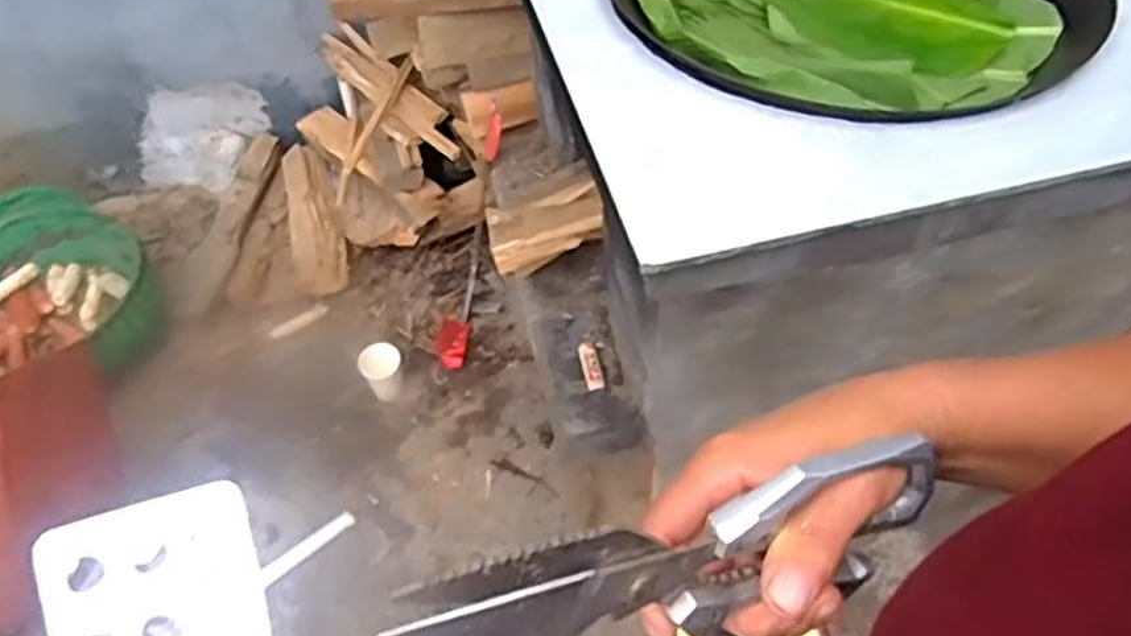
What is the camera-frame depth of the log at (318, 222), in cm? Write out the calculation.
Edge pixels: (301, 144), (325, 298)
Physical size parallel to the image plane ≈ 31.2 cm
Apparent size = √((325 - 301)² + (298 - 144)²) = 156 px
Focal length ≈ 890 px
Depth = focal length · physical size / apparent size = 890 · 31.2 / 156 = 178.0 cm
